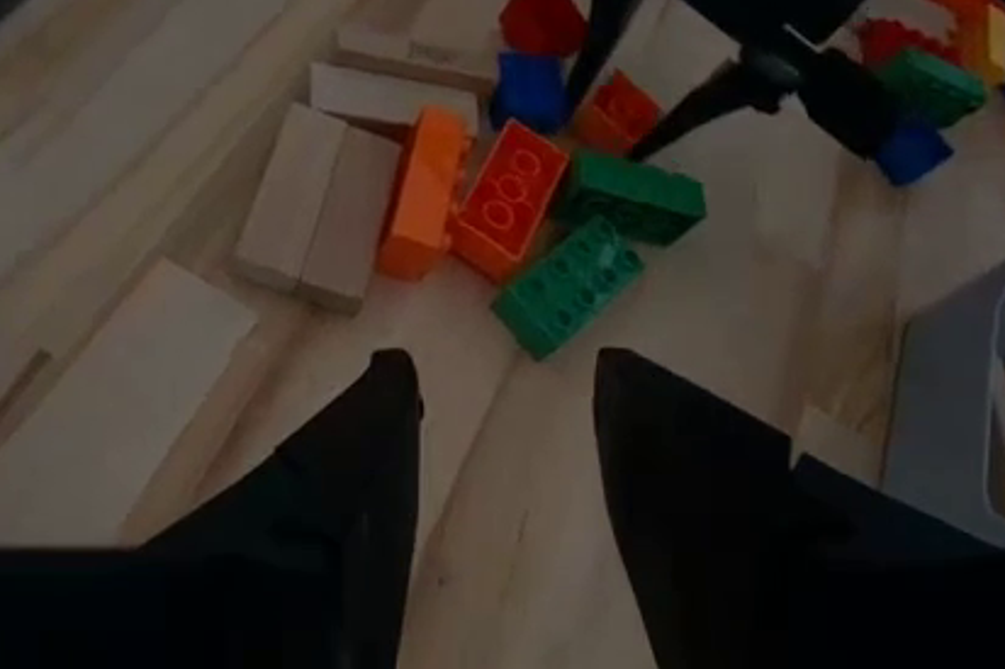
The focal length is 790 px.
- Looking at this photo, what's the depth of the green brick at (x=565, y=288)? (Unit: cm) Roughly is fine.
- ~33 cm
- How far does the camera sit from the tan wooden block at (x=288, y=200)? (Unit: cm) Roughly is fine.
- ~30 cm
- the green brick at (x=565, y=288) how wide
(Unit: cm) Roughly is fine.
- ~3 cm
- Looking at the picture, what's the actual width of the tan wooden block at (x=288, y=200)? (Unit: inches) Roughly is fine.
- ~1 in
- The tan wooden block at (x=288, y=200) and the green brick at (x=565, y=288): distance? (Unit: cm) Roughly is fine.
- ~12 cm
